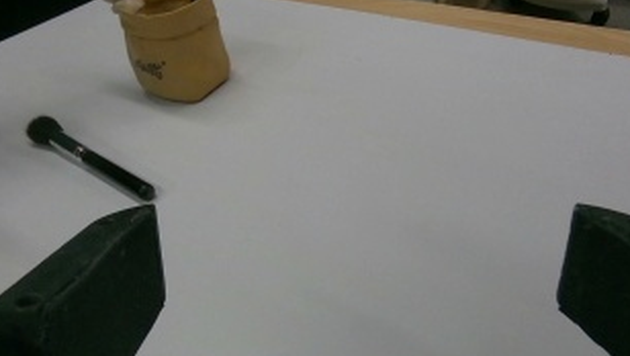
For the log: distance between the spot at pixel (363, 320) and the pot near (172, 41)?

255 mm

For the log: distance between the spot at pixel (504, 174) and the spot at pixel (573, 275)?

199 mm

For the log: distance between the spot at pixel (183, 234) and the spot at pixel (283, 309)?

85 mm

